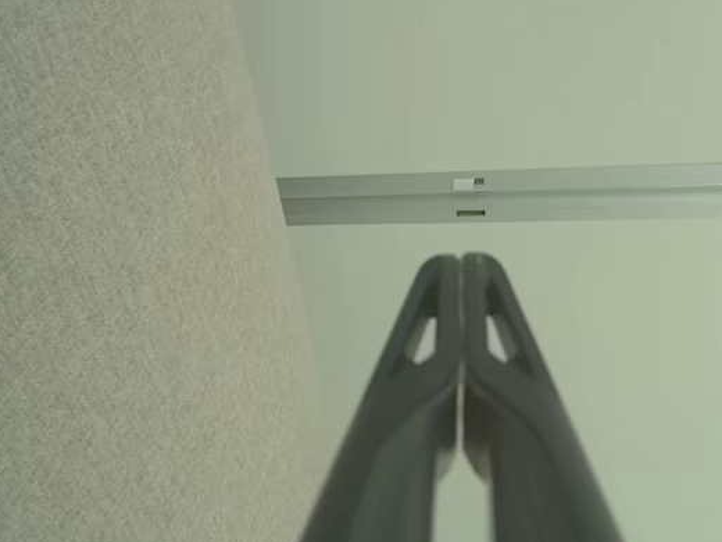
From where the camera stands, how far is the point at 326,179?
2.671ft

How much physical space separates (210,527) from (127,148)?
188mm

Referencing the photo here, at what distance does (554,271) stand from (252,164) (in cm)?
50.2

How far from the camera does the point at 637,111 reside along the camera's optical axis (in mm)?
689

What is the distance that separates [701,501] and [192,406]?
94.3cm

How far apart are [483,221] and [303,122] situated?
0.795 ft

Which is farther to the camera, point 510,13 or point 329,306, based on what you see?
point 329,306

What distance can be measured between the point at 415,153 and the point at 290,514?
0.443m

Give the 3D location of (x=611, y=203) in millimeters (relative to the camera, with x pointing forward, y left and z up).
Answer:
(748, -291, 79)

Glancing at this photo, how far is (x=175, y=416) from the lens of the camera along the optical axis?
314 mm

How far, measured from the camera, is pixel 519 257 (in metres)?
0.822

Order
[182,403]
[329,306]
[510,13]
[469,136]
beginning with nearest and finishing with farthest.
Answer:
[182,403] → [510,13] → [469,136] → [329,306]

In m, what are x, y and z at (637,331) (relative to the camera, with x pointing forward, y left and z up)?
(0.839, -0.359, -0.076)

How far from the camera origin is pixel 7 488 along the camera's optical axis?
217 mm

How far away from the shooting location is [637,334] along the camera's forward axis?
0.841 meters

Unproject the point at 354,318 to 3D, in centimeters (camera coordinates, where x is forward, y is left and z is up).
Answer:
(94.5, 0.3, -6.3)

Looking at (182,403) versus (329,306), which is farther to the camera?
(329,306)

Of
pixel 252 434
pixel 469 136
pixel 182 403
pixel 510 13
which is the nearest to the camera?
pixel 182 403

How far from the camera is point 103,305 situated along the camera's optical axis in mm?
263

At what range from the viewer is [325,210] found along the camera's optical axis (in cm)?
84.5

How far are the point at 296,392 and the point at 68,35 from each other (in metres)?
0.313

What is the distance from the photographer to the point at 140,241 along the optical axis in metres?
0.287
